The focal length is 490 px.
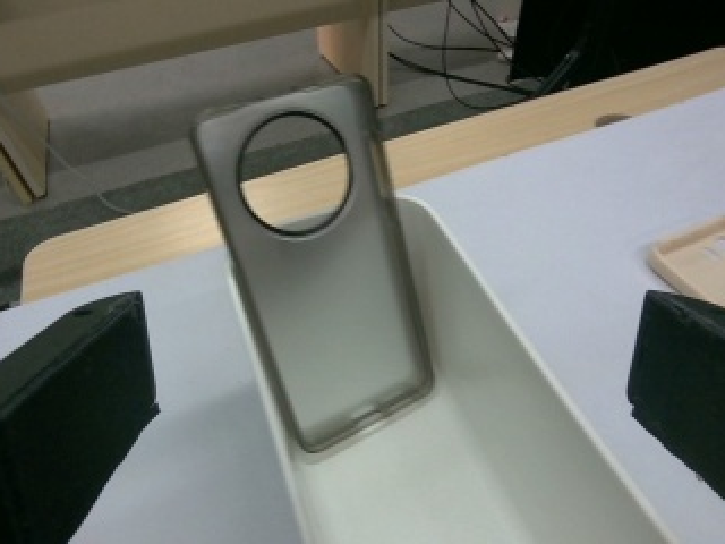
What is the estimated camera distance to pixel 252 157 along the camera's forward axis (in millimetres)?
1645

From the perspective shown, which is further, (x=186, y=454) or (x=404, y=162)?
(x=404, y=162)

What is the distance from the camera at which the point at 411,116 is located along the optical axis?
69.26 inches

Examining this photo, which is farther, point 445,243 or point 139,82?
point 139,82

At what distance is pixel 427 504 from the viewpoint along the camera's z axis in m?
0.229

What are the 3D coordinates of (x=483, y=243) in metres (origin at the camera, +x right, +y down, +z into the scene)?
(0.086, -0.020, 0.350)

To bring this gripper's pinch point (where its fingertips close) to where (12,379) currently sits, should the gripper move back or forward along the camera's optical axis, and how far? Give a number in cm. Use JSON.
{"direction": "back", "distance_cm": 5.4}

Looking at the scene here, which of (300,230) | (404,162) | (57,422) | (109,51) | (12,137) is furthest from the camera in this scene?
(12,137)

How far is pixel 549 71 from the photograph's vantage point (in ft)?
5.108

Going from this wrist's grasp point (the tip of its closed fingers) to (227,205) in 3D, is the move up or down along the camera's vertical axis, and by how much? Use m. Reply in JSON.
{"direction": "up", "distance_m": 0.034}

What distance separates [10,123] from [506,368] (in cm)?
174.8

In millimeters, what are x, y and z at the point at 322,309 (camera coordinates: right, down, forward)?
(-18, 17, 221)

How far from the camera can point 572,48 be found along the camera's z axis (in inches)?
57.89

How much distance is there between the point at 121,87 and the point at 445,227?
2236 millimetres

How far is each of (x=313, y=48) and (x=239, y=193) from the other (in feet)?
7.420

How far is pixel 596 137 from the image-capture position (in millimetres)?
439

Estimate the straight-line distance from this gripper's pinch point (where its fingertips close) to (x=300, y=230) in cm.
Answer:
10.9

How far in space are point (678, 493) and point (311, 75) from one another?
6.763ft

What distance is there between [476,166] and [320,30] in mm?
1927

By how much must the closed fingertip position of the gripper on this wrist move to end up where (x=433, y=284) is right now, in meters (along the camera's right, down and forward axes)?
(0.027, -0.002, 0.120)

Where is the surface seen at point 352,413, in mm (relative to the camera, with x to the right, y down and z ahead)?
(-5, 72, 248)

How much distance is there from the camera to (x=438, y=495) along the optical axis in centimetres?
23.2

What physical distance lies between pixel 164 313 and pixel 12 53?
138.2cm

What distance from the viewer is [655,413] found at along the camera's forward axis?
0.085 metres

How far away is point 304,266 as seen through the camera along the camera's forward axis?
21.4cm

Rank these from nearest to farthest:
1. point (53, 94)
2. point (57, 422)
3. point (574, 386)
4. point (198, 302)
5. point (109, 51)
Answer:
point (57, 422) < point (574, 386) < point (198, 302) < point (109, 51) < point (53, 94)

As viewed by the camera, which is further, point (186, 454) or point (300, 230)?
point (186, 454)
